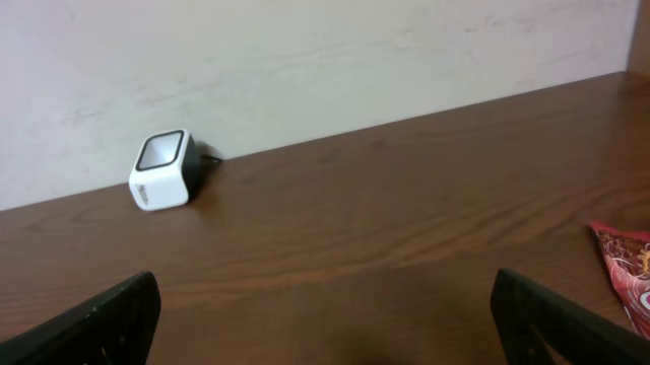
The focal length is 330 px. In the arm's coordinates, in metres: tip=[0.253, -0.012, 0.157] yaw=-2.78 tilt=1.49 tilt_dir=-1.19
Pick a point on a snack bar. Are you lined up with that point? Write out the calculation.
Snack bar: pixel (625, 269)
Spot straight below the gripper: below the image
Offset right in the image ≈ 0.204 m
Offset up in the image ≈ 0.126 m
Image right, in the arm's axes = (cos(yaw), sin(yaw)) = (cos(-2.78), sin(-2.78)) = (-0.935, -0.354)
Image up, in the arm's axes = (-sin(yaw), cos(yaw)) = (0.354, -0.935)
Move = offset right · image right + offset up · image up = 0.204 · (-0.935, -0.354) + 0.126 · (0.354, -0.935) = (-0.146, -0.190) m
Target = tip + move = (0.253, -0.012) + (-0.146, -0.190) = (0.107, -0.202) m
Length of the move = √((-0.146)² + (-0.190)²) = 0.240 m
Lined up (within 0.02 m)? 0.240 ≥ 0.02, so no
